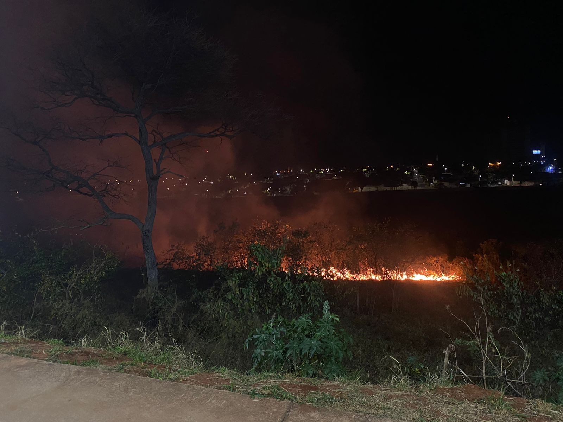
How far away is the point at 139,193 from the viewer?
22.2 metres

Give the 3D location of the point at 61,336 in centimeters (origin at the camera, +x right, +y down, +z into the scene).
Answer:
(-318, 181, 618)

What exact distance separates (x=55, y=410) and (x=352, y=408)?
195 cm

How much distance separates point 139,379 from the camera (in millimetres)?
3270

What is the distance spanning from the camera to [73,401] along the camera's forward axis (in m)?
2.94

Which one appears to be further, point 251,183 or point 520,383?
point 251,183

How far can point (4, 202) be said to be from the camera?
20.4 meters

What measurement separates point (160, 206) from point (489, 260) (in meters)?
19.5

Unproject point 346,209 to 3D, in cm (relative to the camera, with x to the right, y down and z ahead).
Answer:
(406, -8, 2686)

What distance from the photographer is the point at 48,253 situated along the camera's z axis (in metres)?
10.9

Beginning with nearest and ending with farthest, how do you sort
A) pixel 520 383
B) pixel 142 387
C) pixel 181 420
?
pixel 181 420 → pixel 142 387 → pixel 520 383

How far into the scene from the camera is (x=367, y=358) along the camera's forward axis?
265 inches

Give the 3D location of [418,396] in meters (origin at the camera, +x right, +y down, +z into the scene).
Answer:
(1.00, 1.35, 3.11)

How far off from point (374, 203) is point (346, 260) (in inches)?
979

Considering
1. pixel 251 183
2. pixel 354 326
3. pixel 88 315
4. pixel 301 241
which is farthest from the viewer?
pixel 251 183

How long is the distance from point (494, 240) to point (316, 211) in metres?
11.4

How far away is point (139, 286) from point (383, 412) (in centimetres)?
1075

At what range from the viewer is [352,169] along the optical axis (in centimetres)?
5272

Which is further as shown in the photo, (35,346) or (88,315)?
(88,315)

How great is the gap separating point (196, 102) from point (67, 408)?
9247 mm

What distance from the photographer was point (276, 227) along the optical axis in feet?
45.1

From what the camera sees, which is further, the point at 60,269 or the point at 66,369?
the point at 60,269

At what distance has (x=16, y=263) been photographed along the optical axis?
10227mm
